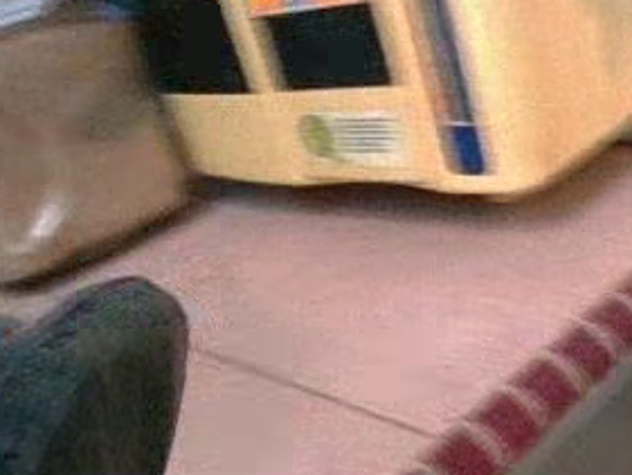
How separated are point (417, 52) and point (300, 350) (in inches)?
4.56

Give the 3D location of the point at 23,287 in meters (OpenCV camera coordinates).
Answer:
(-0.144, 0.025, 0.469)

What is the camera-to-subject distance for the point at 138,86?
465mm

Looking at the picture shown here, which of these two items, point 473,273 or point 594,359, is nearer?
point 594,359

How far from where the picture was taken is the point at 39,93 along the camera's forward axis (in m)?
0.44

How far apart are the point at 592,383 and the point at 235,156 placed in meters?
0.24

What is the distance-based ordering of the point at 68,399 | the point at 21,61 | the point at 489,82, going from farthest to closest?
the point at 21,61 → the point at 489,82 → the point at 68,399

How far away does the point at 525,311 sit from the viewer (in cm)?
29.6

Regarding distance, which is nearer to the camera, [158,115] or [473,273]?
[473,273]

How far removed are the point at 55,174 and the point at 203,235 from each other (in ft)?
0.24

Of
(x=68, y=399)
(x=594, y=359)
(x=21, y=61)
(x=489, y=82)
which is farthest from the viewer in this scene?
(x=21, y=61)

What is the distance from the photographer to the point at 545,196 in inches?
14.76

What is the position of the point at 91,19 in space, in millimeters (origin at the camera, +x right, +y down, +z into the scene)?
(-105, -103, 449)

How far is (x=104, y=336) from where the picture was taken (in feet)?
0.27

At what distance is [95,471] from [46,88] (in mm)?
386

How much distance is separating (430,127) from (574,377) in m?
0.12

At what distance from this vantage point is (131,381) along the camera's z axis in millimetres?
85

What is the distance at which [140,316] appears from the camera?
91mm

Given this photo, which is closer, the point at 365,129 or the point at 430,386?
the point at 430,386

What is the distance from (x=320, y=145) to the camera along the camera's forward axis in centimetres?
39.3

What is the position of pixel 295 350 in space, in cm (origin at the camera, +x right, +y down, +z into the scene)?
(-0.7, 4.0, 32.2)

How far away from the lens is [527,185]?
0.33 m
